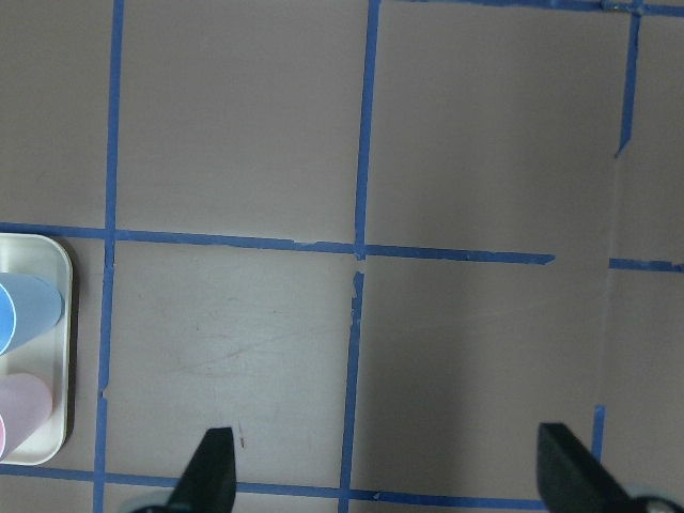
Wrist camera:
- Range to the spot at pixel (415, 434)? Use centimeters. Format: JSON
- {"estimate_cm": 48.3}
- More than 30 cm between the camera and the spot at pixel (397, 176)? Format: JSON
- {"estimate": true}
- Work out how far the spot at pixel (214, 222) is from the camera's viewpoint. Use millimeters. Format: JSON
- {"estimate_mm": 476}
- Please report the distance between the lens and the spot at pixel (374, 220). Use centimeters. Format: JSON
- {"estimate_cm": 47.4}
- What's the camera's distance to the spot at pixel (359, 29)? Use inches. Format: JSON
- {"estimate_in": 18.4}
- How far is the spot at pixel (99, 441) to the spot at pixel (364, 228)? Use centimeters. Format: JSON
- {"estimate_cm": 33.4}
